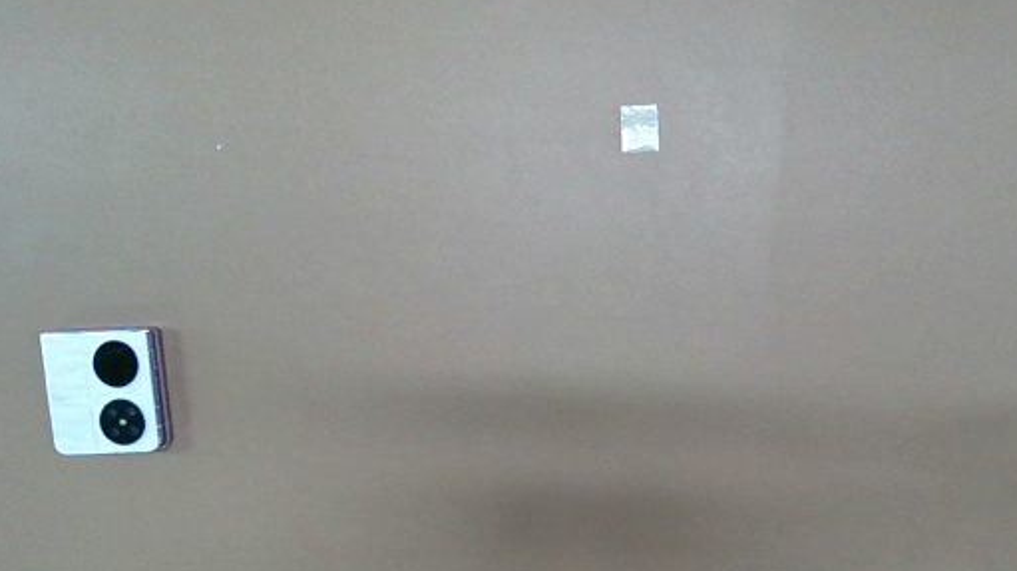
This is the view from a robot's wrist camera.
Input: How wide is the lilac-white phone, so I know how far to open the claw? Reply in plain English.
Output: Looks like 7.8 cm.
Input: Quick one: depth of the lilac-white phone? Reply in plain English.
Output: About 51.4 cm.
